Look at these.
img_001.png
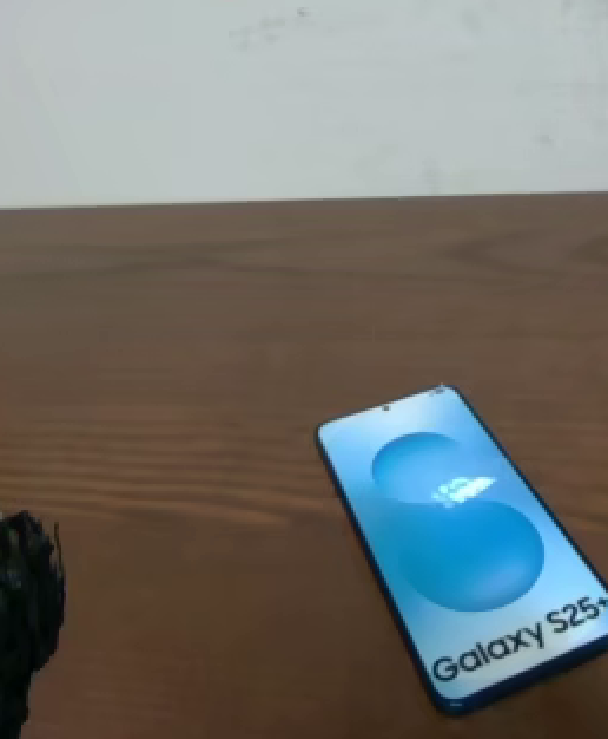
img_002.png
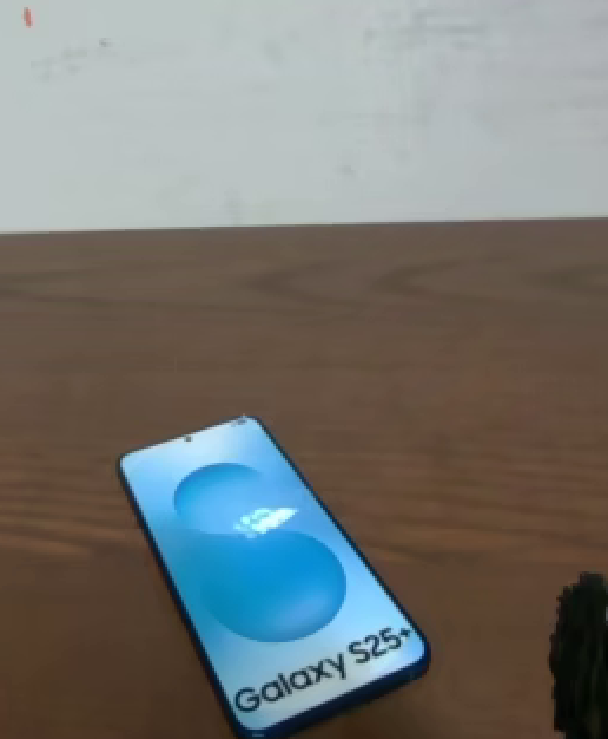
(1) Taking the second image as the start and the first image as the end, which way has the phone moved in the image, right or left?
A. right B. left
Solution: A
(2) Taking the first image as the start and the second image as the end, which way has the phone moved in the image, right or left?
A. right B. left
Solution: B
